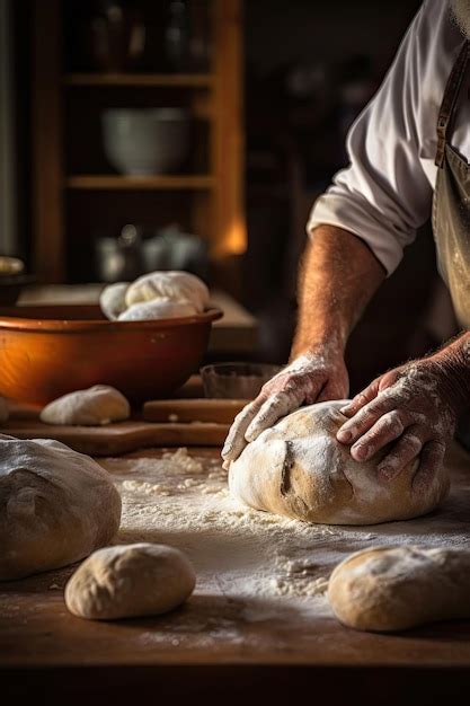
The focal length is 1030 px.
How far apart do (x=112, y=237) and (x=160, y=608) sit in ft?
13.0

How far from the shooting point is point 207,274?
4.85m

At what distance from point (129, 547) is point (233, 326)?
194cm

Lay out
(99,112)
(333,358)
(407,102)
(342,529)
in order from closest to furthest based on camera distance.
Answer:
(342,529)
(333,358)
(407,102)
(99,112)

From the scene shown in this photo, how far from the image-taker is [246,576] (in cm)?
123

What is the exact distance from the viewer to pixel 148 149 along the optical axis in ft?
15.2

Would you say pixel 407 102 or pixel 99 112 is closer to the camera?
pixel 407 102

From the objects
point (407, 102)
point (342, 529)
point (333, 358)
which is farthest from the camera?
point (407, 102)

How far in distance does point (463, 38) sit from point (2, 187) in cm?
321

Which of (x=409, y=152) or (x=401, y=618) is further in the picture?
(x=409, y=152)

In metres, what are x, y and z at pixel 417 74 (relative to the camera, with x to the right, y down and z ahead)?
(0.38, -0.59, 2.17)

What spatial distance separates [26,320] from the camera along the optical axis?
1992 mm

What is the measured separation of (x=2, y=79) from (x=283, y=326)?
5.98 feet

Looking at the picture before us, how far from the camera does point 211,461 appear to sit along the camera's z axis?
181cm

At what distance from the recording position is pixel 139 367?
204 cm

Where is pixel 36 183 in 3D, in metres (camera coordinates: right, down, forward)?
(-0.92, -0.78, 4.76)

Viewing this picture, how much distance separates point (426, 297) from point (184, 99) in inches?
69.7

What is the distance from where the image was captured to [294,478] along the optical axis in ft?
4.79

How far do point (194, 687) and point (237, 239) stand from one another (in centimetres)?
401

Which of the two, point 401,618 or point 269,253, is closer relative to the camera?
point 401,618

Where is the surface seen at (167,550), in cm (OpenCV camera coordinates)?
(-7, 22, 113)

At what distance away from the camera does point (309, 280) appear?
7.22ft

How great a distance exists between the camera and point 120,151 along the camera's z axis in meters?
4.68
